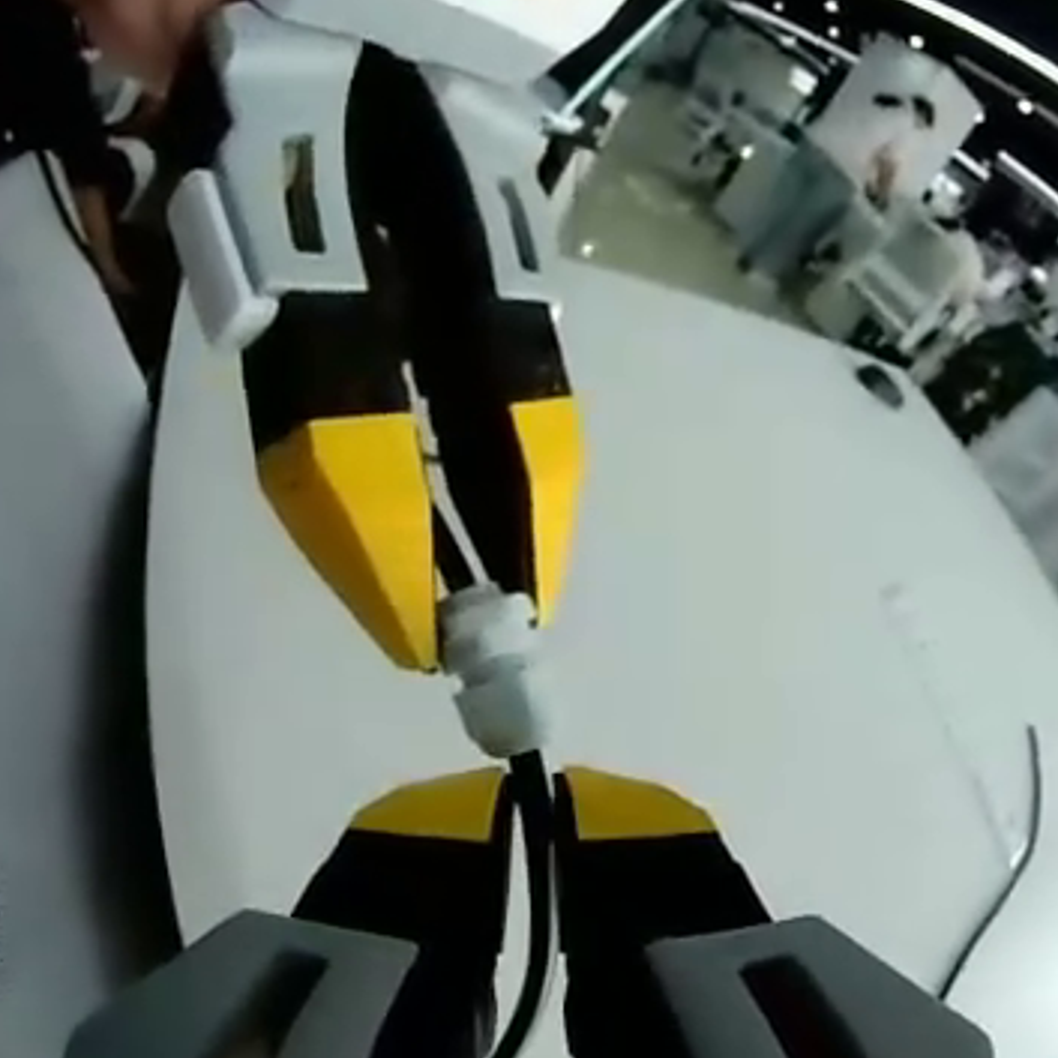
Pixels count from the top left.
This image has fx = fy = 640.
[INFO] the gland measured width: 16 mm
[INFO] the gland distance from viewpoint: 109 mm
